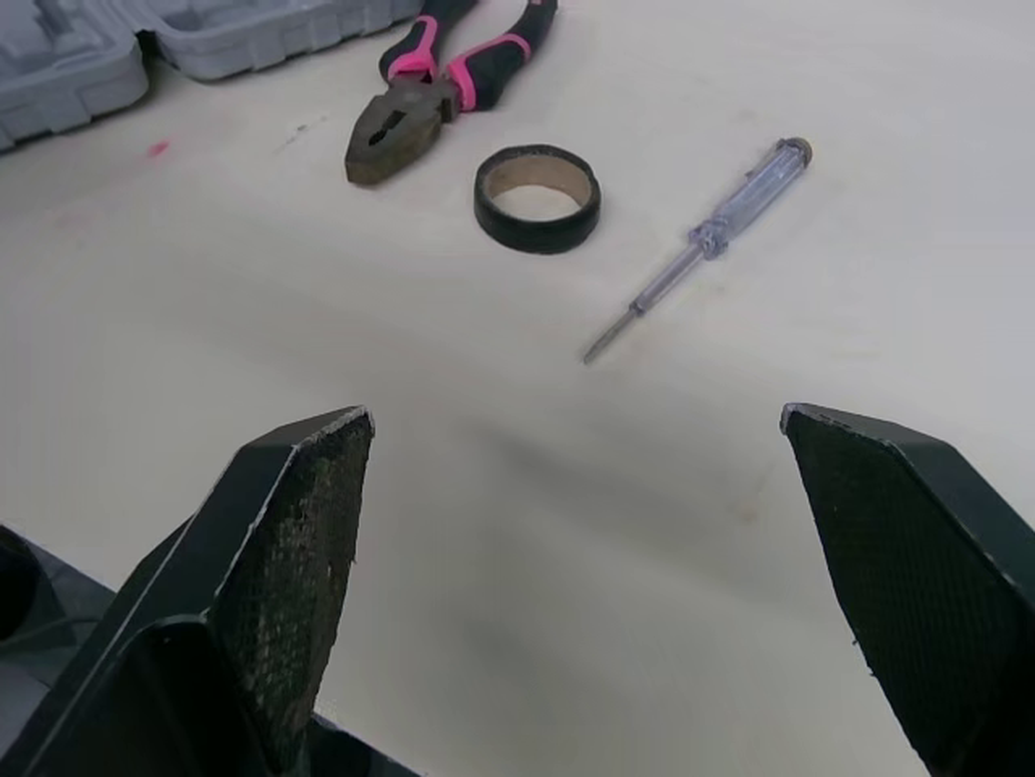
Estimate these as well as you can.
1. The tape roll at column 523, row 165: how wide (cm)?
Somewhere near 4.1 centimeters.
